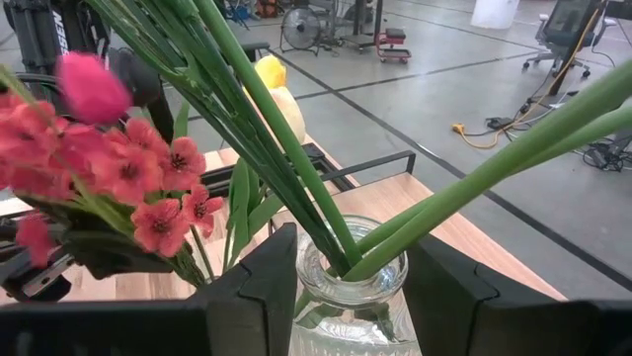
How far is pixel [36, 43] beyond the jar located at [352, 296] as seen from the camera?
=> Looks like 26 centimetres.
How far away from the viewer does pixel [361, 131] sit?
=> Roughly 266 centimetres.
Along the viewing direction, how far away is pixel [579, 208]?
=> Its depth is about 190 centimetres.
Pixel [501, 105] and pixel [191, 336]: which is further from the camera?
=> It's pixel [501, 105].
